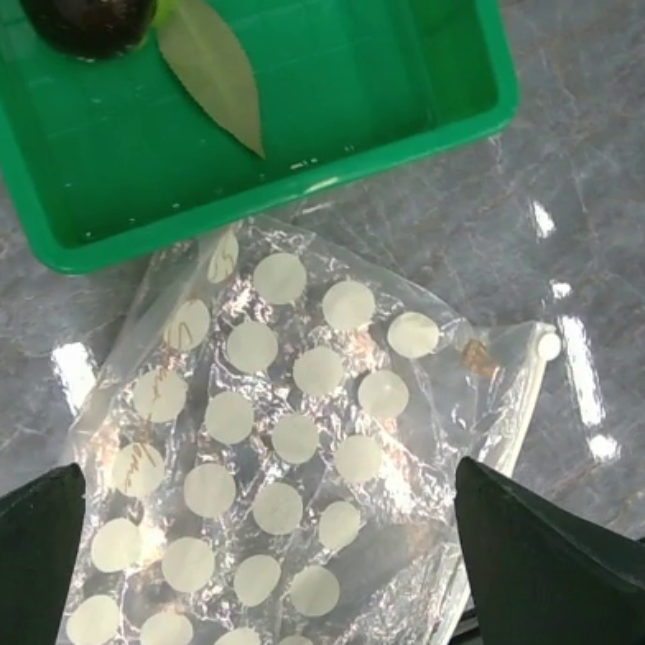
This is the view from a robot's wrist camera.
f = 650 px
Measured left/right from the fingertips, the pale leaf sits 1.4 in to the left.
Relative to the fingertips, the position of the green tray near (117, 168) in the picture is higher.
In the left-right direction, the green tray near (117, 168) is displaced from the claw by 3.2 in to the left.
